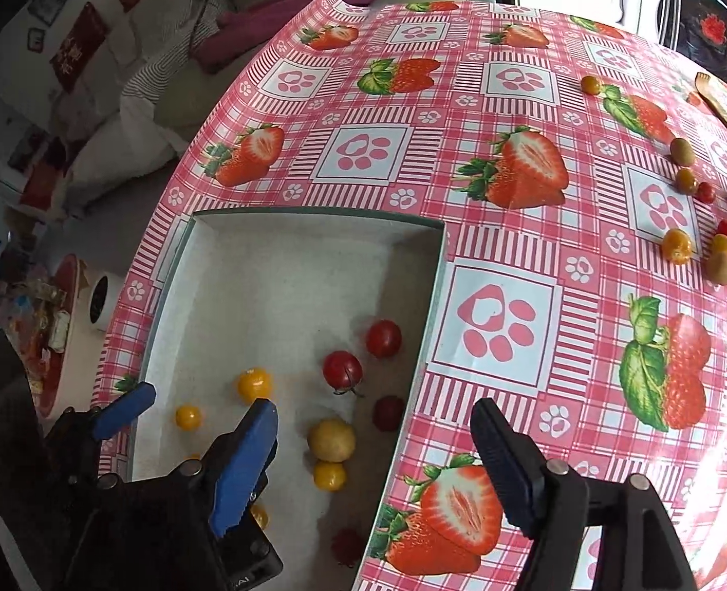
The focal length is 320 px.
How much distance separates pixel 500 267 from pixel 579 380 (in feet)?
0.272

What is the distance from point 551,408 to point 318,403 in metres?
0.138

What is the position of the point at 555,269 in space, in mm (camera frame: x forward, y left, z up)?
(169, -118, 18)

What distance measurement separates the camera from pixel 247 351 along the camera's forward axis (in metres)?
0.214

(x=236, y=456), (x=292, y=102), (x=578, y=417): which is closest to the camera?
(x=236, y=456)

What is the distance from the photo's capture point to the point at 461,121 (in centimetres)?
22.8

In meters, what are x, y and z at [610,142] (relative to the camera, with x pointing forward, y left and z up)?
(0.180, -0.202, 0.134)

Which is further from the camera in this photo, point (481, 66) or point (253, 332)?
point (481, 66)

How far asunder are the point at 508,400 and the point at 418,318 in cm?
7.1

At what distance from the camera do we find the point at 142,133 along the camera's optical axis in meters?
0.909

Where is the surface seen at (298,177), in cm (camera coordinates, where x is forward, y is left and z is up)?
(26.1, 5.7, 10.4)

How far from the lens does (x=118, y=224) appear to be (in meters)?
1.315

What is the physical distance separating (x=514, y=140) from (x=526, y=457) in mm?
227

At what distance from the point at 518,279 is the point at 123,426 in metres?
0.262

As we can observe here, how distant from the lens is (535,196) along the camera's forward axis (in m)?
0.187

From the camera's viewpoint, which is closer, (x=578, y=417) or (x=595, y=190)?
(x=578, y=417)

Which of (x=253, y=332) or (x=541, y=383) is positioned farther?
(x=253, y=332)

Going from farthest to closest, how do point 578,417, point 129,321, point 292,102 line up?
point 292,102
point 129,321
point 578,417

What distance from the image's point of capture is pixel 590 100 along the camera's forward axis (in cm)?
19.7

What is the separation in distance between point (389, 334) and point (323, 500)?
0.111 m

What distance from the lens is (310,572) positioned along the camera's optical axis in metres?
0.148

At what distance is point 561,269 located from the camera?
16.8 centimetres

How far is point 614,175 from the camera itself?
172mm
